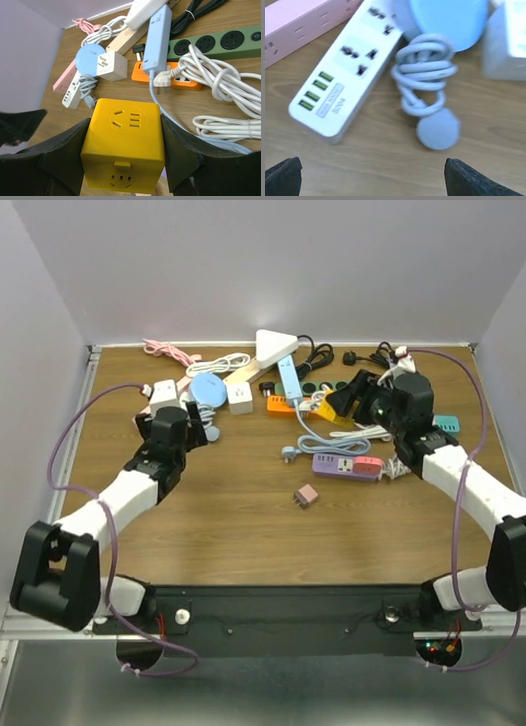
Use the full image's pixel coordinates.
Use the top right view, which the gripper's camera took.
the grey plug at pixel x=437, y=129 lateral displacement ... Right by 5.2 cm
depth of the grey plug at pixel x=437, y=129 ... 26.3 cm
